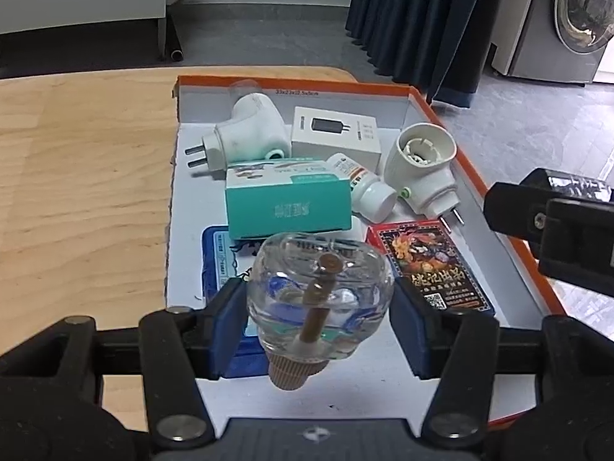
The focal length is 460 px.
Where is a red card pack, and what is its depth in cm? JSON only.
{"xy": [422, 254], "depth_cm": 30.4}
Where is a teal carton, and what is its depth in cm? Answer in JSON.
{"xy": [271, 198], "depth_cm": 24.9}
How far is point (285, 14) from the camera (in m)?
1.779
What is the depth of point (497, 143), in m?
1.301
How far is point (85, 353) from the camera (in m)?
0.078
